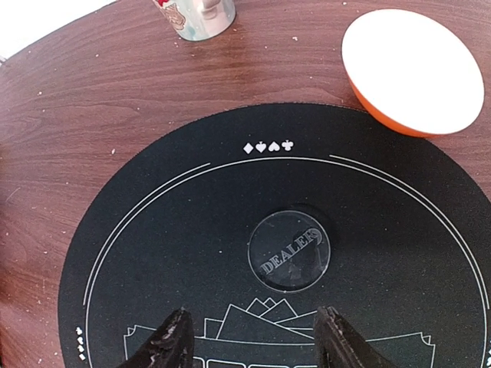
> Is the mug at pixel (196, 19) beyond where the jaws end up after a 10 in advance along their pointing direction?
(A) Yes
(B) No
B
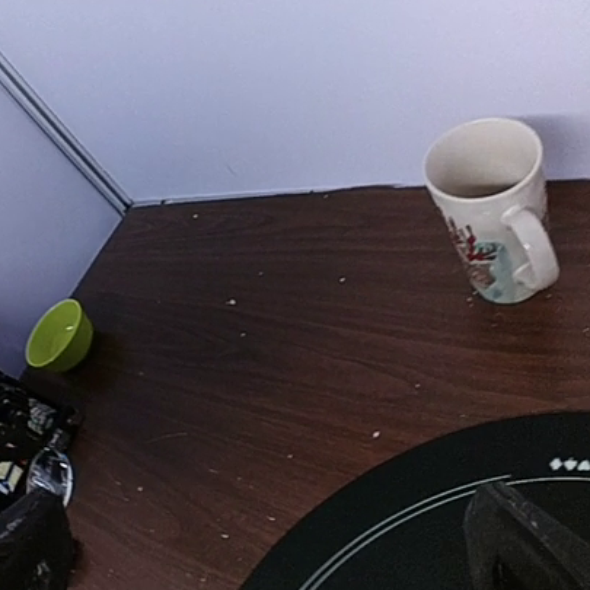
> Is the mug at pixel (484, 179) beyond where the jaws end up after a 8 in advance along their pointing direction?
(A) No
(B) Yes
B
